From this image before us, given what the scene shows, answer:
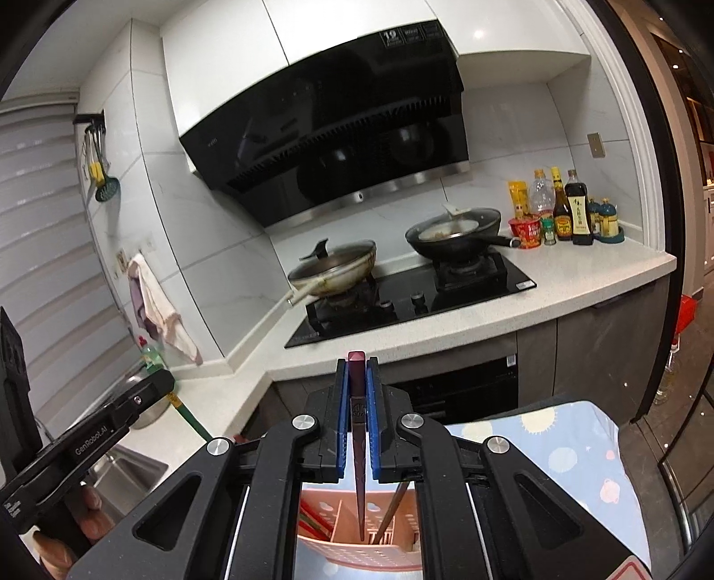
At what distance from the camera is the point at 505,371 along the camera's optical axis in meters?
0.643

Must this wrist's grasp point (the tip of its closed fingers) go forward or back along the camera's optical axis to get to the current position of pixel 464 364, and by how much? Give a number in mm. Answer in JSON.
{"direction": "forward", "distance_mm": 520}

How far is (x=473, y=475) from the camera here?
0.202 ft

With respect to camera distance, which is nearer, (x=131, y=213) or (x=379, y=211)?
(x=131, y=213)

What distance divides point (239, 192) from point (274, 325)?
1.804 feet

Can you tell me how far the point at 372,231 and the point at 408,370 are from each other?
66.0 cm

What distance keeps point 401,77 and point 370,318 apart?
2.366ft

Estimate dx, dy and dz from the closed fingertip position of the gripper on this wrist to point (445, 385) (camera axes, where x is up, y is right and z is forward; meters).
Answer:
(-0.191, 0.227, 0.556)

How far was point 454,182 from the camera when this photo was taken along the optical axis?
1.002 m

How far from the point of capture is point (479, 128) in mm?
892

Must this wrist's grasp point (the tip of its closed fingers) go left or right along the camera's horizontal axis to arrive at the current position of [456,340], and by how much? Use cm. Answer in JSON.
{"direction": "right", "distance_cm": 22.5}

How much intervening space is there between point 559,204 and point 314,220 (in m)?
1.006

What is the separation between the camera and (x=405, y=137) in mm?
827

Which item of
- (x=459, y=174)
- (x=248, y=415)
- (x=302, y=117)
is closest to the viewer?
(x=248, y=415)

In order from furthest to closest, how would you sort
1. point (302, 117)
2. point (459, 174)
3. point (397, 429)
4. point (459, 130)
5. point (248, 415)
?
point (459, 174)
point (459, 130)
point (302, 117)
point (248, 415)
point (397, 429)

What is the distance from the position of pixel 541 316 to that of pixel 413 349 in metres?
0.325

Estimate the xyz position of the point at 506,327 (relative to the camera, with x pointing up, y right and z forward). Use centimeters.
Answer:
(-6.5, 34.3, 57.8)

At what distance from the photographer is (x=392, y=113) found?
712 millimetres

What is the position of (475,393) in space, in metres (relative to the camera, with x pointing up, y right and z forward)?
(-0.256, 0.319, 0.683)

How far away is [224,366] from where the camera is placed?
0.776 m

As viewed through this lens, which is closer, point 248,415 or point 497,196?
point 248,415

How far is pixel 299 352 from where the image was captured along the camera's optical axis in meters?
0.783

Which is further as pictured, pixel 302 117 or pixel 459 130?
pixel 459 130

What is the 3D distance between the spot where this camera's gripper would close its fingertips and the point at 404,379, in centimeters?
59.9

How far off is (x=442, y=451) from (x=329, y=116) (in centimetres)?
84.9

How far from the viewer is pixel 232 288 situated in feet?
2.952

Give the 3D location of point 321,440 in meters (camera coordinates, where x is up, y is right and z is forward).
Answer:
(-0.041, -0.011, 0.073)
